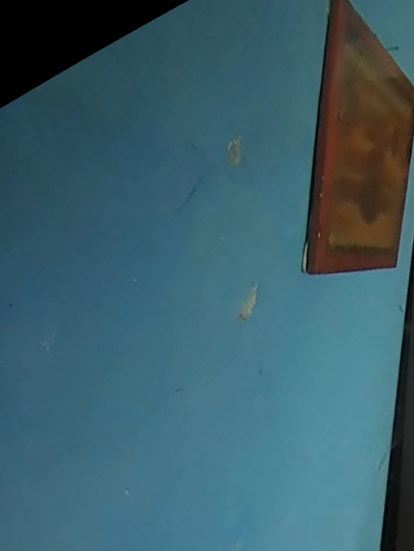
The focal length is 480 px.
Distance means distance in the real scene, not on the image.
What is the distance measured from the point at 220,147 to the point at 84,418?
0.800 feet

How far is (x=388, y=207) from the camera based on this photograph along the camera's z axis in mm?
828

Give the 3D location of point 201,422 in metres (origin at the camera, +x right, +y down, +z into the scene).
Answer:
(-0.005, 0.134, 0.439)

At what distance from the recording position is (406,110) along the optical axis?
0.83 m

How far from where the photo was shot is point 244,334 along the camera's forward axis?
0.49 m

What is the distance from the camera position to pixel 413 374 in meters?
1.09

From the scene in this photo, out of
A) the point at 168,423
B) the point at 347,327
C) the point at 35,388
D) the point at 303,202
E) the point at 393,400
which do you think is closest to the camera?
the point at 35,388

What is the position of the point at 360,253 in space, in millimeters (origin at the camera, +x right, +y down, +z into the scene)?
(231, -34, 722)

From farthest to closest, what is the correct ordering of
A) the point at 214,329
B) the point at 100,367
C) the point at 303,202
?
1. the point at 303,202
2. the point at 214,329
3. the point at 100,367

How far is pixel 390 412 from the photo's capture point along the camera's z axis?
1109mm

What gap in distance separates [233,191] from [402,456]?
3.062 feet

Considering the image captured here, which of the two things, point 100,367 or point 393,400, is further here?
point 393,400

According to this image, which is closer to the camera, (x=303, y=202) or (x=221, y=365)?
(x=221, y=365)

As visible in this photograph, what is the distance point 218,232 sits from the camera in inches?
16.87

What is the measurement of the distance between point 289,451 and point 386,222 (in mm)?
428

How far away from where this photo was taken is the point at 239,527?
20.83 inches

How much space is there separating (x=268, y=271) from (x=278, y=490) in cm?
30.4

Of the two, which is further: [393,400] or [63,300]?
[393,400]

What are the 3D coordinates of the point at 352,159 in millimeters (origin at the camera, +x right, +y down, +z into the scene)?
(196, -157, 651)

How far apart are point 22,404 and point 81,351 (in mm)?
46

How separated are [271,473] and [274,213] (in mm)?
324

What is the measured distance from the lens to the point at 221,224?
0.43m

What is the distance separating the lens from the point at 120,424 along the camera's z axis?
362 mm
